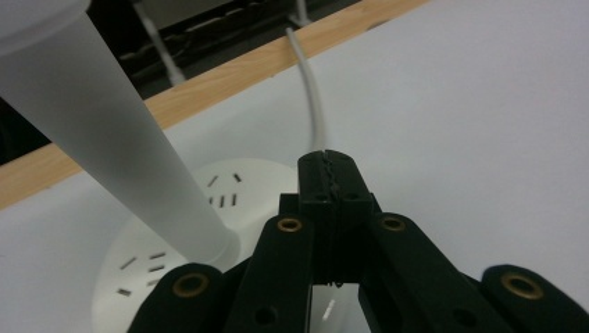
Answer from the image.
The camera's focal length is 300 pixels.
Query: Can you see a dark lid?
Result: No.
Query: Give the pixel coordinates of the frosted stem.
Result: (104, 131)
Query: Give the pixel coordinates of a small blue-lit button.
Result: Not in this picture.
